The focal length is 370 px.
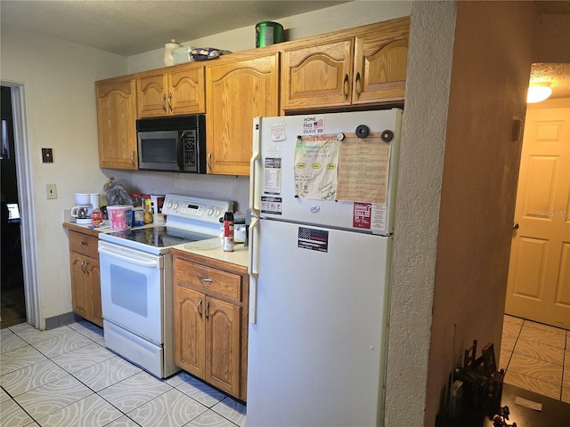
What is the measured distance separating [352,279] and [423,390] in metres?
0.45

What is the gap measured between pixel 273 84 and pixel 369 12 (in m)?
0.69

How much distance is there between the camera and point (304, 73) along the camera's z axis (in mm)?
2021

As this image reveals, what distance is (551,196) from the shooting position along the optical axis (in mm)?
3438

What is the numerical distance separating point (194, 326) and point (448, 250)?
5.35 feet

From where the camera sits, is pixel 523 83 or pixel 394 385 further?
pixel 523 83

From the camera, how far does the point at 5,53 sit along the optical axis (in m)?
2.75

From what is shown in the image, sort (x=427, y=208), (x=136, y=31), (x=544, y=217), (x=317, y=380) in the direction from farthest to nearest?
1. (x=544, y=217)
2. (x=136, y=31)
3. (x=317, y=380)
4. (x=427, y=208)

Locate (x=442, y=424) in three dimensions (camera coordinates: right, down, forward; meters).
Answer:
(0.60, 0.80, 1.40)

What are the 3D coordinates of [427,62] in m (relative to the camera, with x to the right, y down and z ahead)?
(0.43, -0.45, 1.10)

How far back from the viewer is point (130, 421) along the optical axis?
6.78 feet

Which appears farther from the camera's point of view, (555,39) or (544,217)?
(544,217)

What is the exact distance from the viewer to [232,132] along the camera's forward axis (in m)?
2.38

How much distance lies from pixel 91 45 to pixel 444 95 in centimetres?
320

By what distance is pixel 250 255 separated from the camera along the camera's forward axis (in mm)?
1782

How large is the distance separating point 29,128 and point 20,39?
2.18 ft

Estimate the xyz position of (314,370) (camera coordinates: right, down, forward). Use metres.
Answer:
(0.13, 0.69, 1.63)

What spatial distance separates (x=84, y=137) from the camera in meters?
3.27

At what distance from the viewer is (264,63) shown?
7.15 feet

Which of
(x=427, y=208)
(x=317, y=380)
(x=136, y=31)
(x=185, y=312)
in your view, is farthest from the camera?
(x=136, y=31)

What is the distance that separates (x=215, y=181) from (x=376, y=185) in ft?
5.90

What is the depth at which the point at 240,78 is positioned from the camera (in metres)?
2.30

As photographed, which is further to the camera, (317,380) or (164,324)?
(164,324)
